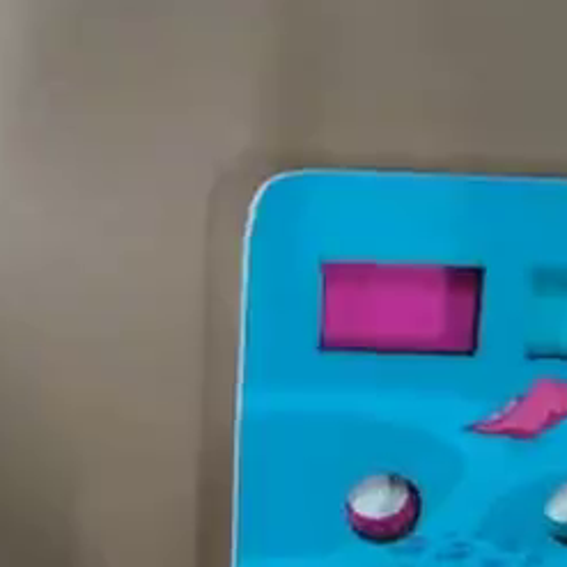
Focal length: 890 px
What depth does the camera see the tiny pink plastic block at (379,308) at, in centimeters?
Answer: About 13.5 centimeters from the camera.
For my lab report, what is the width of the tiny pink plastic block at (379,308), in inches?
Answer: 0.5 inches or so.
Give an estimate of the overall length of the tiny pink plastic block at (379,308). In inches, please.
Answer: Approximately 0.9 inches.
